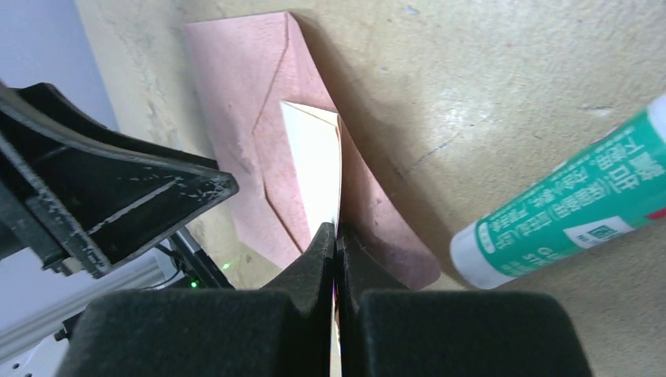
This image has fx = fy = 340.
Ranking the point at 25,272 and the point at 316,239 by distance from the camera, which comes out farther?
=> the point at 25,272
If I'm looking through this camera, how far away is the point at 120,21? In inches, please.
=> 11.7 inches
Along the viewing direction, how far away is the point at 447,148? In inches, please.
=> 4.3 inches
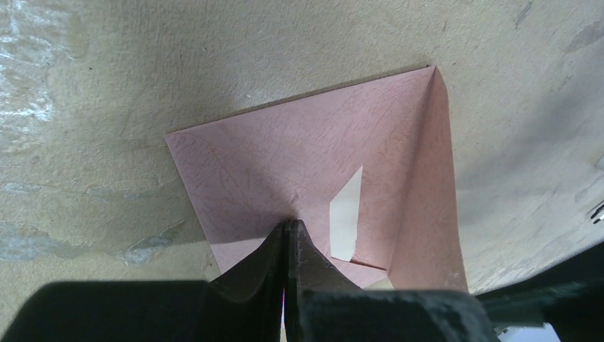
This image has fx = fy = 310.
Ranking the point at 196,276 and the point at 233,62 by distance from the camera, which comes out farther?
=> the point at 196,276
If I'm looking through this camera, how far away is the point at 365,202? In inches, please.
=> 6.5 inches
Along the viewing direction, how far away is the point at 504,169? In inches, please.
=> 8.6 inches
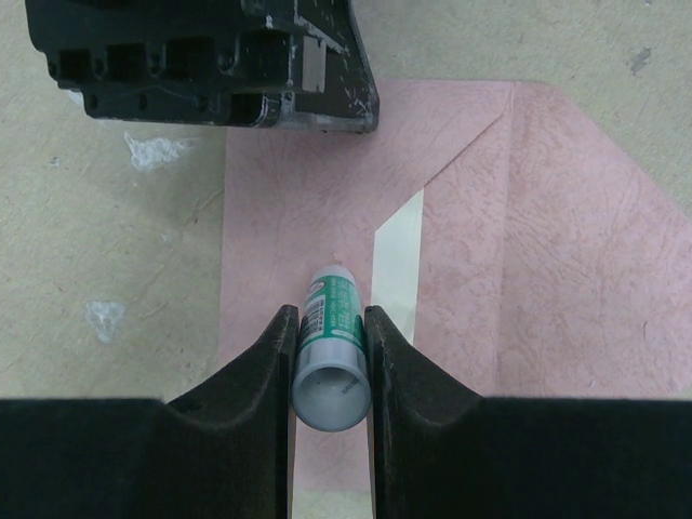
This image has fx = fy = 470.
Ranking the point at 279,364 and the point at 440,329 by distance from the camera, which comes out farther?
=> the point at 440,329
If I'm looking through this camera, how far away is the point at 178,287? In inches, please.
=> 7.4 inches
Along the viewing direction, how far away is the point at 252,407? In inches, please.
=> 3.3 inches
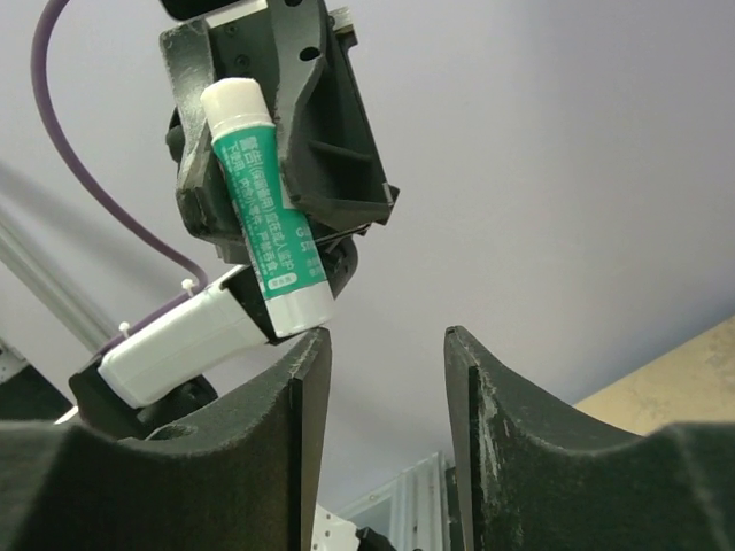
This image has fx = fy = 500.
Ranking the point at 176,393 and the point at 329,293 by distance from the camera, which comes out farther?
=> the point at 176,393
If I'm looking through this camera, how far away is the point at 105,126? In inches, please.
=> 26.9 inches
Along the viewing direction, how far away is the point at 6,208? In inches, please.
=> 29.1 inches
